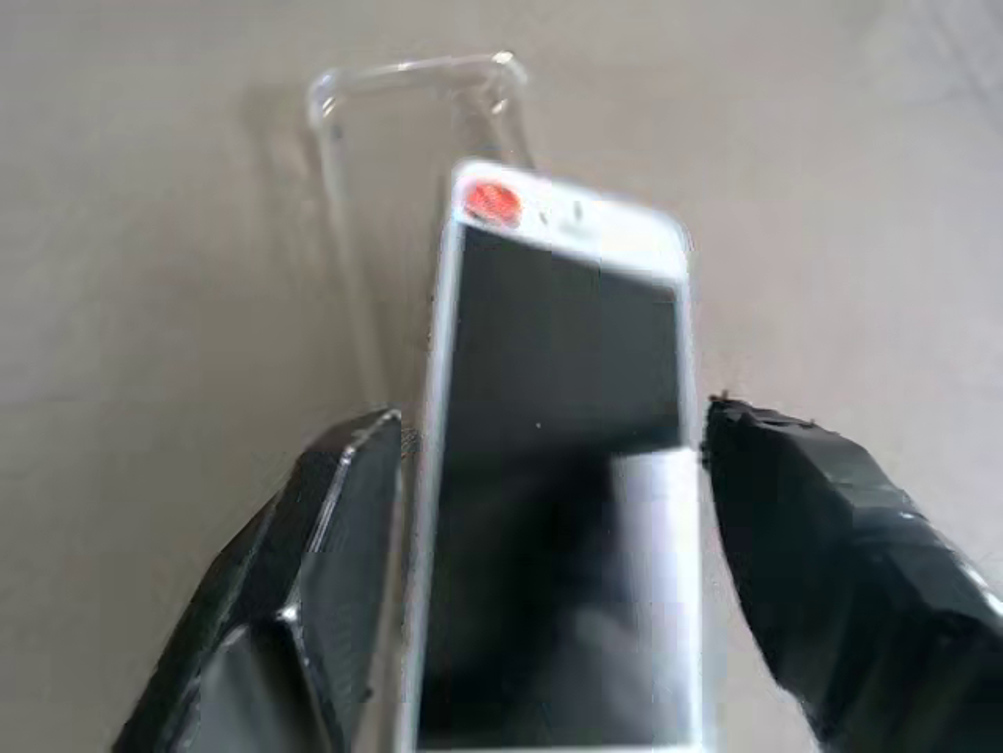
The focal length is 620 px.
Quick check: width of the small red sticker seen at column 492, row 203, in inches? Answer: Around 0.4 inches
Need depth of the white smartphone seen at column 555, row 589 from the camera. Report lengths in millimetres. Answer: Around 96 millimetres
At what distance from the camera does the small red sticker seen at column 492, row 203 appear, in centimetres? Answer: Around 12.5 centimetres
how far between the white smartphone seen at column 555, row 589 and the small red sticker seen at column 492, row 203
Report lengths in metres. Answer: Around 0.075 metres
